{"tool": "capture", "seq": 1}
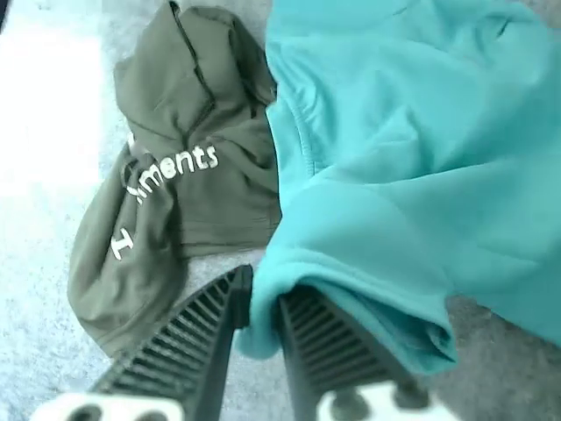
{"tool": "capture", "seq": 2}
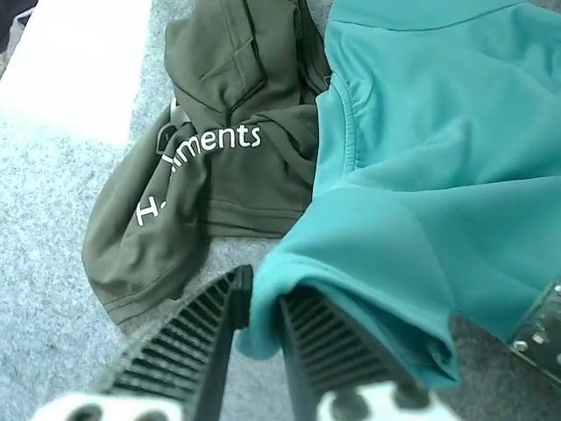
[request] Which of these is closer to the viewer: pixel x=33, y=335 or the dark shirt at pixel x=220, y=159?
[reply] The dark shirt at pixel x=220, y=159, by the look of it.
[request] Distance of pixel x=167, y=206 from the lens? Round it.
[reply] Roughly 28 centimeters from the viewpoint.
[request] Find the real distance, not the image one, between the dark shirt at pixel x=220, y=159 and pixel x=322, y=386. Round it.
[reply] Looks like 22 centimeters.
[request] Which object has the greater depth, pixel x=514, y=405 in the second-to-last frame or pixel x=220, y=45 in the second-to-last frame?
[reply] Pixel x=220, y=45 in the second-to-last frame.
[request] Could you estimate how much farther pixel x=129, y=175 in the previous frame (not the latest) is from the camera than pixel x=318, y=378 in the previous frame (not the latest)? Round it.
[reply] Approximately 23 centimeters.
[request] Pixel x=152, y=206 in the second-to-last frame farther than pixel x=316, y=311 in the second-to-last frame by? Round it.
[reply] The gap is 18 centimeters.
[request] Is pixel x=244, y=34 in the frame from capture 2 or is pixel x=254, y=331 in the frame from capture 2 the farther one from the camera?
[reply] Pixel x=244, y=34 in the frame from capture 2 is the farther one.
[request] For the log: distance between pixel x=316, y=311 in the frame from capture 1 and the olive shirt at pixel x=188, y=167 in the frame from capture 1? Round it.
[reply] Estimated: 20 centimeters.
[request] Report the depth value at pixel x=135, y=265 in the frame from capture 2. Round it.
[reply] Roughly 29 centimeters.
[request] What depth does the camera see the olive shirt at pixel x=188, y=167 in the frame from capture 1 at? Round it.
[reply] Roughly 29 centimeters from the viewpoint.
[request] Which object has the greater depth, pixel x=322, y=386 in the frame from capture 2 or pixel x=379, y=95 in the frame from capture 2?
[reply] Probably pixel x=379, y=95 in the frame from capture 2.
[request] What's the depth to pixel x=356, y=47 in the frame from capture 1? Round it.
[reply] Its depth is about 29 centimeters.
